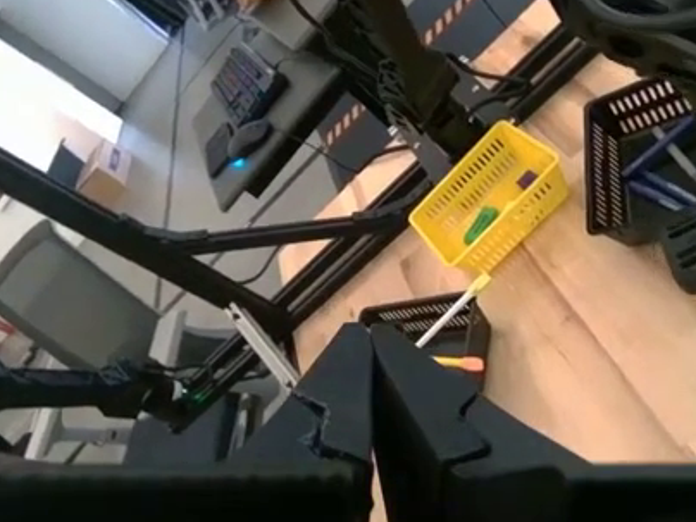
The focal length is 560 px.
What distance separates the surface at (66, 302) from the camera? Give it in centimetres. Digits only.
145.7

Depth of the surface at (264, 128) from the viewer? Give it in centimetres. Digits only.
108.7

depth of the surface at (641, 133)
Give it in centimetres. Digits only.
55.3

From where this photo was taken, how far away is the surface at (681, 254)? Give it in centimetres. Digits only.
37.5

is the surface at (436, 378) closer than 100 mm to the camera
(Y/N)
Y

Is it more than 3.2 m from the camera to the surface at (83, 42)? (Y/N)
Y

